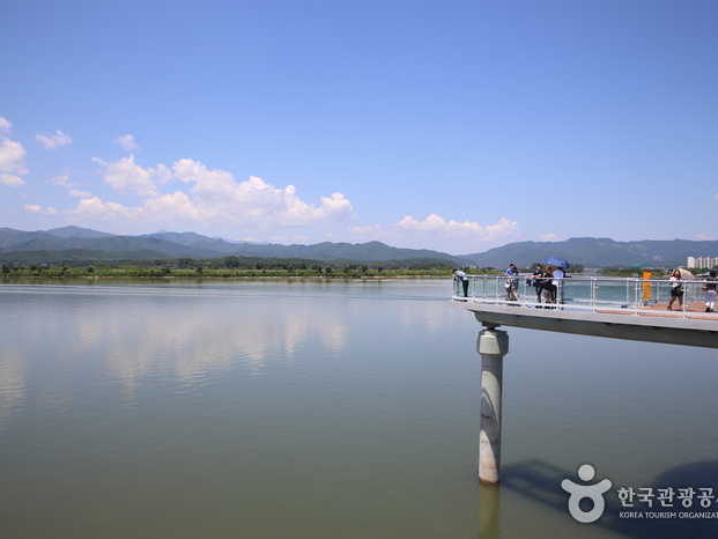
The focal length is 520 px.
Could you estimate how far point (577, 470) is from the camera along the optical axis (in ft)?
52.8

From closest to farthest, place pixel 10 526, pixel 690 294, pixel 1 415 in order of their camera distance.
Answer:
pixel 10 526
pixel 690 294
pixel 1 415

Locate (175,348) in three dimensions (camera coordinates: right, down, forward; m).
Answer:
(-12.93, 5.57, 36.06)

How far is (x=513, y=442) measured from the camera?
60.7 feet

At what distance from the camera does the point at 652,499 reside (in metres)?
14.4

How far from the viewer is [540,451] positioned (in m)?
17.7

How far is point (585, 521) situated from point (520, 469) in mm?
2911

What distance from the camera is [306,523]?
13.3 metres

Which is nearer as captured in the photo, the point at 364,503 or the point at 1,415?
the point at 364,503

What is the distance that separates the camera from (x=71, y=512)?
1343cm

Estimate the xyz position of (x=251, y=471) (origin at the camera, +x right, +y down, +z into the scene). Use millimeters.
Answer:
(-3355, 6288, 16036)

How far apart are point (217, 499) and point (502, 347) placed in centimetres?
906

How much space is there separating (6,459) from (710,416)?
86.8 feet

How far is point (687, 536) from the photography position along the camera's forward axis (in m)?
12.9

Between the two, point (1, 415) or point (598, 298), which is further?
point (1, 415)

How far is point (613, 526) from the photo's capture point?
13.3 m

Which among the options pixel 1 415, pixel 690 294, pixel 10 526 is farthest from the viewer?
pixel 1 415

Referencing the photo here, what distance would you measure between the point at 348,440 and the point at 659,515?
967cm

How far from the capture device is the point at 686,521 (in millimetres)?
13514

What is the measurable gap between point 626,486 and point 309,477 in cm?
926

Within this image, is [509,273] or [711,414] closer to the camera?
[509,273]

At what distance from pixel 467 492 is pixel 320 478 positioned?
433 cm

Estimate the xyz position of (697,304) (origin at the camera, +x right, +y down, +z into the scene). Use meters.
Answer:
(10.01, 1.05, 15.53)
